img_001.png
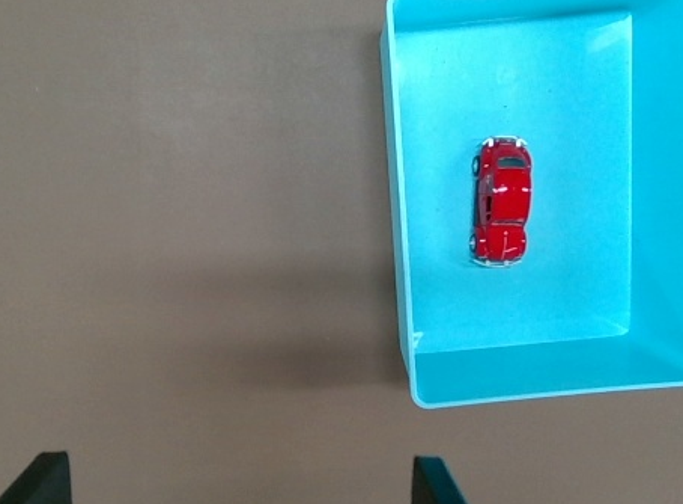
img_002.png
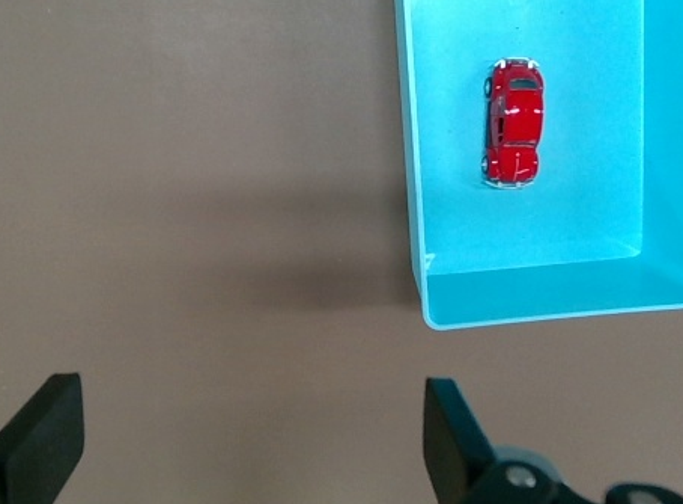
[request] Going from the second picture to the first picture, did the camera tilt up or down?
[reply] up
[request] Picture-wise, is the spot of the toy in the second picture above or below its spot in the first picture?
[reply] above
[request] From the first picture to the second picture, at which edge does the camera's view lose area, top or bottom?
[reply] top
